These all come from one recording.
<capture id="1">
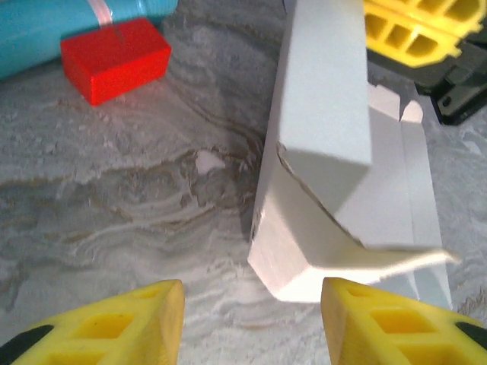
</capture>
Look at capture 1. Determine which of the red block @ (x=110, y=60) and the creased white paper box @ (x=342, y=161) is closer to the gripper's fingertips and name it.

the creased white paper box

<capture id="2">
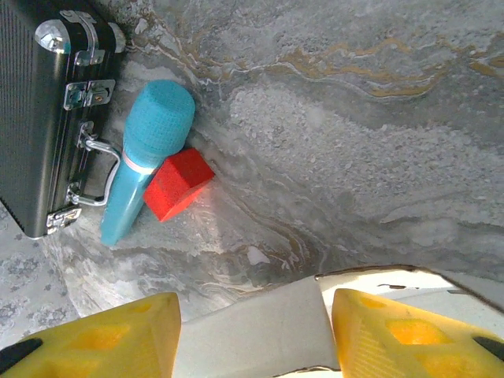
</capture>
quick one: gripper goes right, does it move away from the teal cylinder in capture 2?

yep

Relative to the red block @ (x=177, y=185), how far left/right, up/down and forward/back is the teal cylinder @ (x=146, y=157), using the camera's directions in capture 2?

left: 0.023 m, up: 0.021 m, back: 0.004 m

